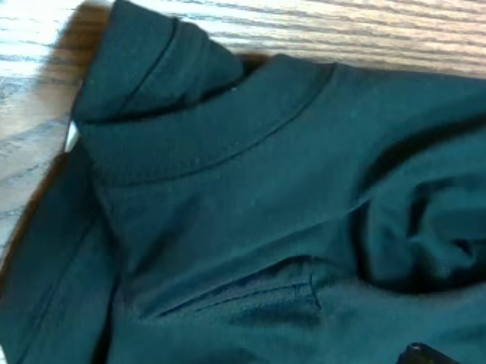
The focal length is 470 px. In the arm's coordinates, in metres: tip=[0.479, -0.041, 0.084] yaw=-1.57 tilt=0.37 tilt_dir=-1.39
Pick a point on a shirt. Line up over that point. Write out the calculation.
Shirt: pixel (318, 222)
Spot straight below the gripper: (88, 200)
Gap right in the image: about 0.099 m
Gap up in the image: about -0.022 m
Image right, in the arm's axes = (cos(yaw), sin(yaw)) = (cos(-1.57), sin(-1.57)) = (0.001, -1.000)
Image up, in the arm's axes = (-sin(yaw), cos(yaw)) = (1.000, 0.001)
Move = gap right * image right + gap up * image up = 0.099 * (0.001, -1.000) + (-0.022) * (1.000, 0.001) = (-0.022, -0.099) m
Goal = tip + move = (0.479, -0.041) + (-0.022, -0.099) = (0.457, -0.140) m
Length of the move = sqrt((-0.022)^2 + (-0.099)^2) = 0.101 m
Lined up already (within 0.02 m)? 0.101 >= 0.02, so no
